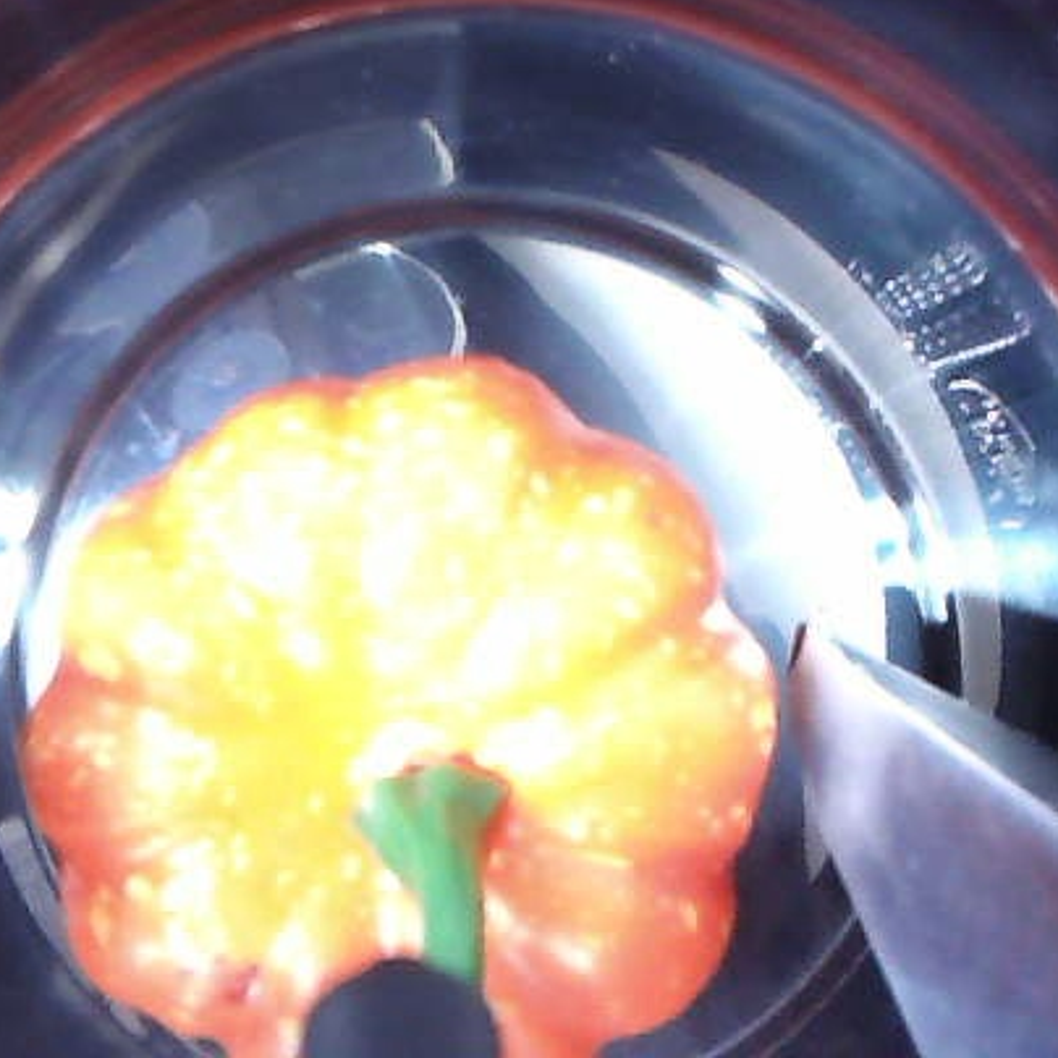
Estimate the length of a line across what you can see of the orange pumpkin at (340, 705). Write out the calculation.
Physical span ~ 7.0 cm
Opposite edges: (35, 705), (776, 705)
Span in the image = 776 - 35 = 741 px
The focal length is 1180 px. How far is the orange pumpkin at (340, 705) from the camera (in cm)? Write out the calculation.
Depth = focal length * physical span / span in the image = 1180 * 7.0 / 741 = 11.1 cm
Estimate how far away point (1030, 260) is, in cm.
14.4
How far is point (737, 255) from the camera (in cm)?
16.8
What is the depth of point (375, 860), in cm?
10.4
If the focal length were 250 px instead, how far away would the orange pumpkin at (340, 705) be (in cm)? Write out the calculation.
Depth = focal length * physical span / span in the image = 250 * 7.0 / 741 = 2.4 cm
